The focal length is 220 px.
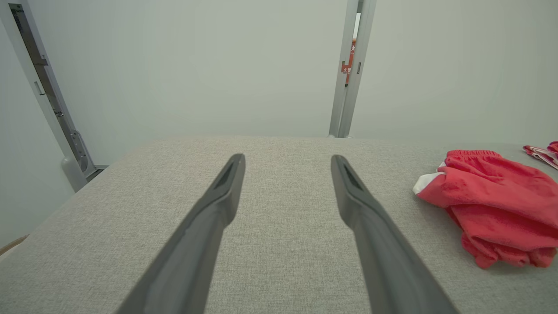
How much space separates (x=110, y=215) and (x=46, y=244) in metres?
0.070

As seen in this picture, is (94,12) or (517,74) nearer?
(94,12)

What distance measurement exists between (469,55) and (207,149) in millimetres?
850

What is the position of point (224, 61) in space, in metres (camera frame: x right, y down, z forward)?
(-0.173, -0.306, 0.671)

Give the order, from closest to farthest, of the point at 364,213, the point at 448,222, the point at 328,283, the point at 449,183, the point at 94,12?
the point at 364,213
the point at 328,283
the point at 449,183
the point at 448,222
the point at 94,12

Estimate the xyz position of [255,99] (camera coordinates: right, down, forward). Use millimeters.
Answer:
(-78, -199, 734)

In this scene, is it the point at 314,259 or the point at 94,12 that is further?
the point at 94,12

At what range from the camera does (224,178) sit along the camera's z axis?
3.51 inches

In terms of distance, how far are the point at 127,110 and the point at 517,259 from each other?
0.997 m

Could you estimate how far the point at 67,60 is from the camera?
0.666 meters

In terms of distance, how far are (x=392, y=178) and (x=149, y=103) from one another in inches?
30.99

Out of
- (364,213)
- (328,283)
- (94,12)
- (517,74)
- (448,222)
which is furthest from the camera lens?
(517,74)

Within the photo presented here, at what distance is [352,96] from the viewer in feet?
2.392

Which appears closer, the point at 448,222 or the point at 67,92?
the point at 448,222

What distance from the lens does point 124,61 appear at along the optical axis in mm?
671

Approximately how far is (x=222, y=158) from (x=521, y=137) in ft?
3.798

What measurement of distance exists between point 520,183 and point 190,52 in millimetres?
793

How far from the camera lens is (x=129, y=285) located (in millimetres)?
202

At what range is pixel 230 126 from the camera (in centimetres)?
78.5

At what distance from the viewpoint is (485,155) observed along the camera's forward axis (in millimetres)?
299

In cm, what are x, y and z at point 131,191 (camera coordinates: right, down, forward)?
(-22.0, 5.2, 31.7)

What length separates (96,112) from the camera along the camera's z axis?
2.492 feet

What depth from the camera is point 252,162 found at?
37.6 cm
